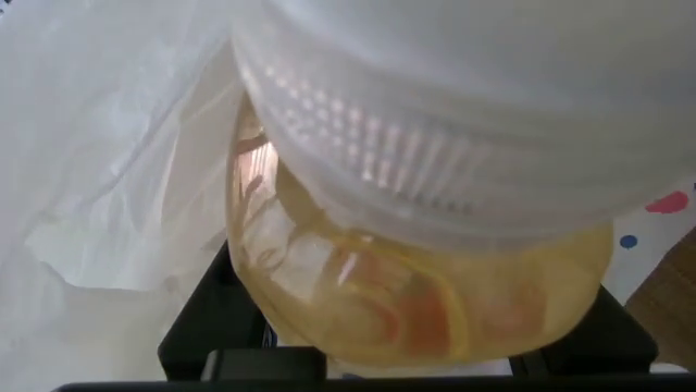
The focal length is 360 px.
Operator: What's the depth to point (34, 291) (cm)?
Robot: 15.4 centimetres.
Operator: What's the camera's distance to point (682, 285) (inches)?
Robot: Approximately 6.6 inches.
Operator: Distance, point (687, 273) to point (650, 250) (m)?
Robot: ~0.089 metres
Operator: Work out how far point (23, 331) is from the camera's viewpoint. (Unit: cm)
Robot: 15.5 centimetres or so.
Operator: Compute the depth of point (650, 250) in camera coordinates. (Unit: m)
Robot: 0.112 metres or so.
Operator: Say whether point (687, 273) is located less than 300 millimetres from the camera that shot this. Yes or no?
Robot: yes
